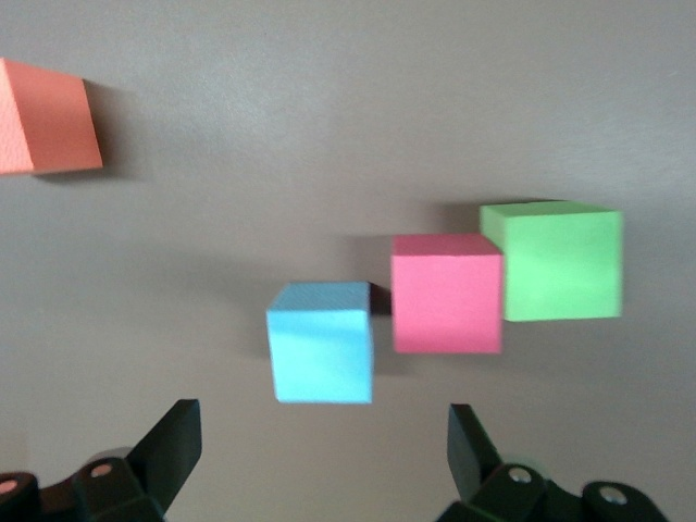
- camera range to the surface at column 165, row 110: 28.5 centimeters
- estimated 3D distance, the surface at column 165, row 110 to the surface at column 228, row 149: 5.0 centimeters
- the surface at column 372, row 257 z-depth: 29.8 centimeters
- real distance the surface at column 372, row 257 to the surface at column 117, row 171: 19.2 centimeters
- depth reading for the surface at column 228, row 149: 28.8 centimeters
